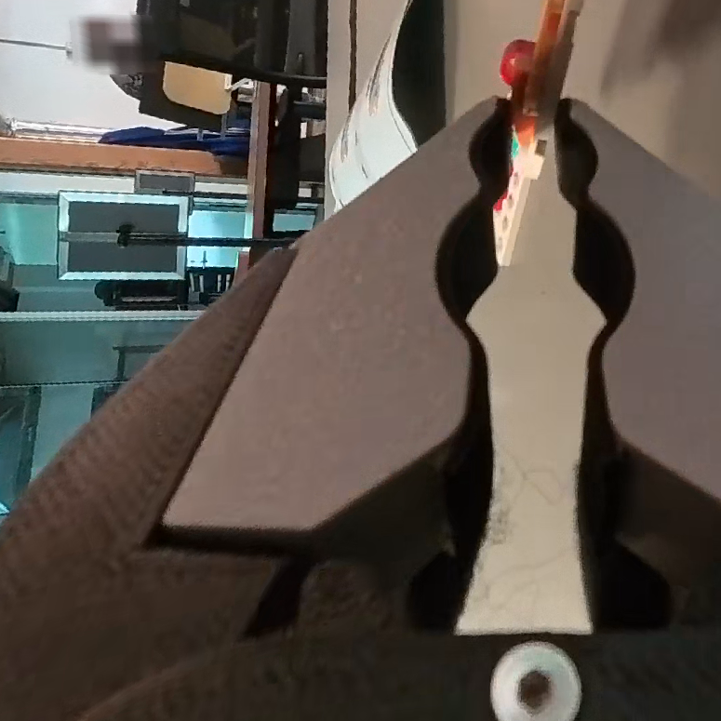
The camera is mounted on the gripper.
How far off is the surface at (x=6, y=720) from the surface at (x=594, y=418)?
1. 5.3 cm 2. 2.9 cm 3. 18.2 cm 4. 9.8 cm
1.

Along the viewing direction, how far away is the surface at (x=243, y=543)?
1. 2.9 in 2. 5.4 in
1.

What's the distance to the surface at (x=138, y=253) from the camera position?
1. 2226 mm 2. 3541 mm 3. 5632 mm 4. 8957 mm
1.

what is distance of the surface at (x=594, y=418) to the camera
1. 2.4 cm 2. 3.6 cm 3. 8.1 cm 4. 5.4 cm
3.

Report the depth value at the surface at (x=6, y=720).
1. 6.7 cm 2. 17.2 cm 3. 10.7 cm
1.

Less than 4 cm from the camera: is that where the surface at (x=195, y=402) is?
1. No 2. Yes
1.

